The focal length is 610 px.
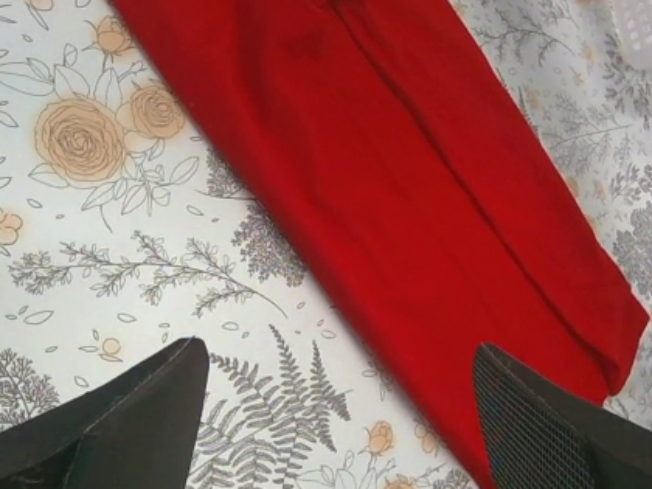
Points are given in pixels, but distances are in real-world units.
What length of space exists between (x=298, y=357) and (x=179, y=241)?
87 millimetres

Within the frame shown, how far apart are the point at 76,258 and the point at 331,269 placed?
0.128 meters

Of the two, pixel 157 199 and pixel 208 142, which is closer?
pixel 157 199

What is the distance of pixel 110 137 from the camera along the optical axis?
284mm

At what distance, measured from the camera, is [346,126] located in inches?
14.24

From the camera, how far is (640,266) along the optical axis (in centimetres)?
55.4

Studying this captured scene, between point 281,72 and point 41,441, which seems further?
point 281,72

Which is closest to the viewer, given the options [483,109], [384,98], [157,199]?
[157,199]

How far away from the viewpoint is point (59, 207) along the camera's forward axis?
10.43 inches

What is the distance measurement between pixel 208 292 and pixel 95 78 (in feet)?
0.367

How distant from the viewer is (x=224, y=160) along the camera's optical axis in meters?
0.317

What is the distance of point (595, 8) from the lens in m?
0.587

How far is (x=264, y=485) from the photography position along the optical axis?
0.295 metres

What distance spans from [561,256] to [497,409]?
38.1 cm

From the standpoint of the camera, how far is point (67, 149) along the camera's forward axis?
272mm

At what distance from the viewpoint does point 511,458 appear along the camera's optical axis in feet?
0.360

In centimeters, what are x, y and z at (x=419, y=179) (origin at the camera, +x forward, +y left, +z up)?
(39.4, -6.1, 4.2)

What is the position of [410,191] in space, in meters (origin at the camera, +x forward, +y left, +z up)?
(0.386, -0.054, 0.033)

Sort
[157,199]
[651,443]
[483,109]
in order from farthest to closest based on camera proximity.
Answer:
[483,109] → [157,199] → [651,443]

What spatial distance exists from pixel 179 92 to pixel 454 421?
0.243 metres

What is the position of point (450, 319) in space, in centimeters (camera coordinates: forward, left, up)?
(38.8, -8.1, -4.8)

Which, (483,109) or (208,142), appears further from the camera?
(483,109)

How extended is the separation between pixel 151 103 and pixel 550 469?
0.261m
